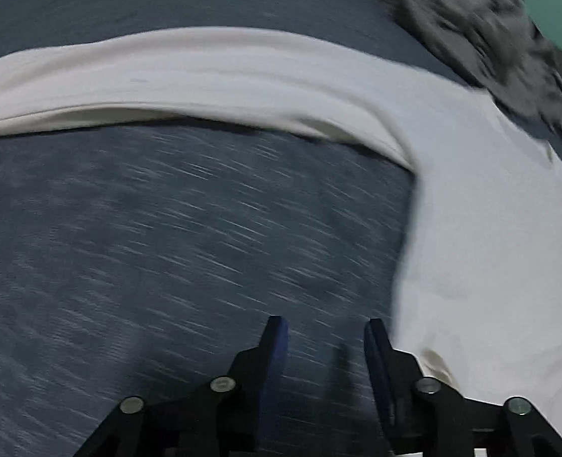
<question>i need the depth for the point at (539, 273)</question>
<answer>20.7 cm</answer>
<question>Please tell me the depth of the point at (292, 135) as seen from the camera.</question>
<answer>19.7 cm</answer>
<question>Taking depth into account, what's the distance between the point at (202, 111) and the point at (322, 323)?</question>
<answer>14.0 cm</answer>
<question>depth from camera for the point at (459, 123)</question>
<answer>28.1 cm</answer>
<question>What distance is the point at (400, 435) from the camera at?</question>
<answer>6.0 cm</answer>
<question>What's the camera's distance to the point at (202, 111)?</question>
<answer>17.6 cm</answer>
